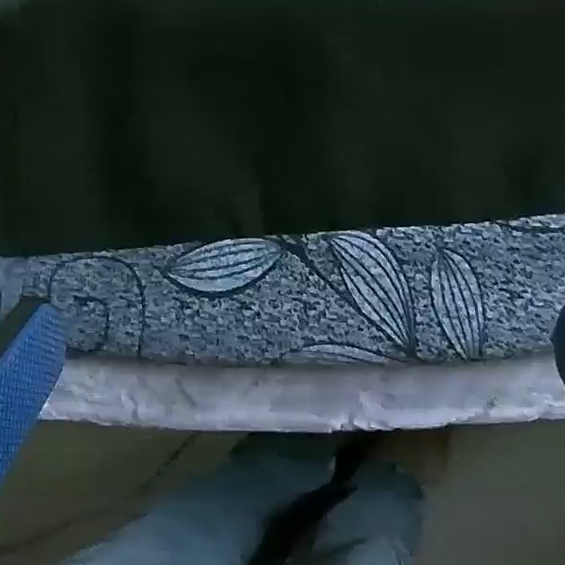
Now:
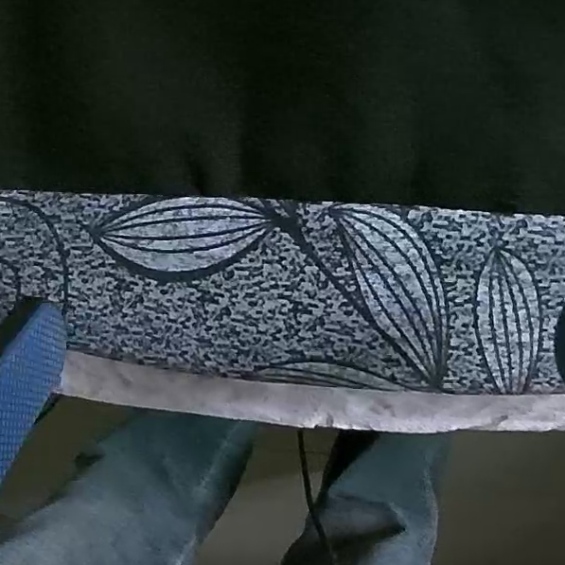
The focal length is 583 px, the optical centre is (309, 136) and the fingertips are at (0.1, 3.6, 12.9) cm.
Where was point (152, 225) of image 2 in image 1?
[203, 260]
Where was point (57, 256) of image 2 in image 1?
[136, 290]
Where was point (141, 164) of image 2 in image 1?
[190, 219]
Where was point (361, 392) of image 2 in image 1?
[360, 370]
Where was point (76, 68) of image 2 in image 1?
[146, 158]
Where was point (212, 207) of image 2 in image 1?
[244, 244]
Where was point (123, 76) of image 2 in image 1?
[178, 160]
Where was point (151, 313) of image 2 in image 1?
[205, 322]
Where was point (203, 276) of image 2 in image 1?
[240, 292]
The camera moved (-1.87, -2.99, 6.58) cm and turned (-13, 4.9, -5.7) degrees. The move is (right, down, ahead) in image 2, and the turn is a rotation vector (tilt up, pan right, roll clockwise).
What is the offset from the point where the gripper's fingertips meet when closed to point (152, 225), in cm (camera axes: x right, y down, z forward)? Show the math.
Same point in image 1: (203, 260)
Lens distortion: small
With the camera's turn undone = (203, 260) rotated by (13, -4.9, 5.7) degrees = (148, 114)
Shift in y = 114 - 225 = -111 px
Pixels from centre = 114 - 136 = -22 px
Depth = (focal length · move down - pixels from centre · move ahead) / shift = (583 · (-2.99) - (-22) · 6.58) / (-111) = (-1743.17 - (-144.76)) / (-111) = -1598.41 / (-111) = 14.4 cm
Right of the camera ≈ -4.0 cm
Down from the camera ≈ 2.3 cm
From the fingertips = (right, down, depth) - fingertips = (-4.0, 2.3, 14.4) - (0.1, 3.6, 12.9) = (-4.1, -1.3, 1.5) cm
Is that point where the fingertips would close? no
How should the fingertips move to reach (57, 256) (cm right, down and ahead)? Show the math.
Same point in image 1: (136, 290)
Lens distortion: large, but it mostly cancels out here
With the camera's turn undone = (136, 290) rotated by (13, -4.9, 5.7) degrees = (78, 137)
Shift in y = 137 - 256 = -119 px
Pixels from centre = 137 - 136 = 1 px
Depth = (focal length · move down - pixels from centre · move ahead) / shift = (583 · (-2.99) - 1 · 6.58) / (-119) = (-1743.17 - 6.58) / (-119) = -1749.75 / (-119) = 14.7 cm
Right of the camera ≈ -6.9 cm
Down from the camera ≈ 3.3 cm
From the fingertips = (right, down, depth) - fingertips = (-6.9, 3.3, 14.7) - (0.1, 3.6, 12.9) = (-7.0, -0.3, 1.8) cm
Is that point where the fingertips would close? no
